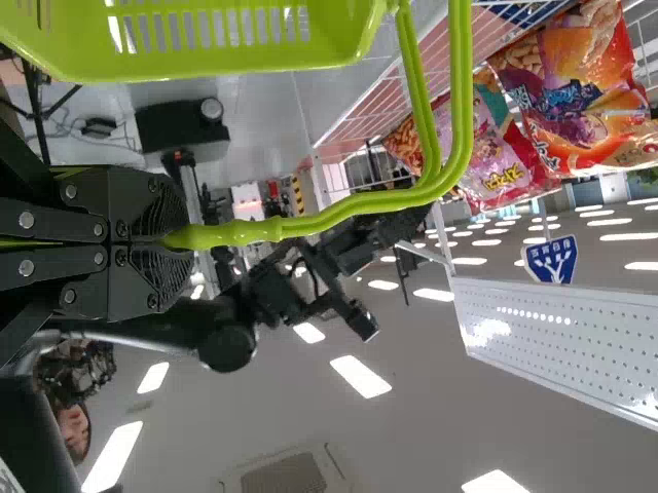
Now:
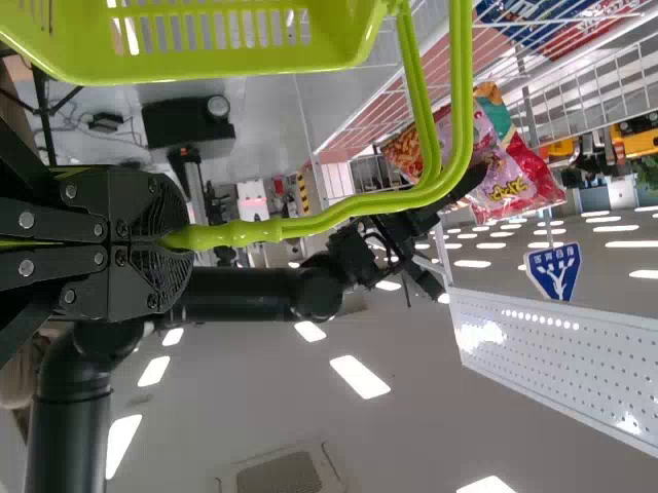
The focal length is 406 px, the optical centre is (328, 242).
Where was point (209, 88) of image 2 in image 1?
[202, 92]
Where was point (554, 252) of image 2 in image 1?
[551, 245]
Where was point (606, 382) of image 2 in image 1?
[613, 363]
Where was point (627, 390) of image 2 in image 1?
[636, 369]
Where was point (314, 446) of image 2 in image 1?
[316, 447]
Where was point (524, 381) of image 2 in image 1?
[531, 367]
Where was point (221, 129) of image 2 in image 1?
[215, 132]
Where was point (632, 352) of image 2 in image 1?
[640, 331]
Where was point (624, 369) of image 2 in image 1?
[632, 348]
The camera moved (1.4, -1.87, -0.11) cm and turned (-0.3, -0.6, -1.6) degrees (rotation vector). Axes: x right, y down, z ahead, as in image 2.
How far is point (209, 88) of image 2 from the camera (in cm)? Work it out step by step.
In image 1: (202, 92)
Lens distortion: small
Corrected for the turn = (202, 92) rotated by (0.3, 0.6, 1.6) degrees = (211, 87)
Shift in x = 211 − 209 = 2 px, too small to triangulate
Depth ≈ 260.8 cm
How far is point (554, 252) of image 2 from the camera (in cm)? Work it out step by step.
In image 1: (551, 245)
Lens distortion: small
Corrected for the turn = (551, 245) rotated by (0.3, 0.6, 1.6) degrees = (556, 249)
Shift in y = 249 − 252 = -3 px, too small to triangulate
Depth ≈ 271.6 cm
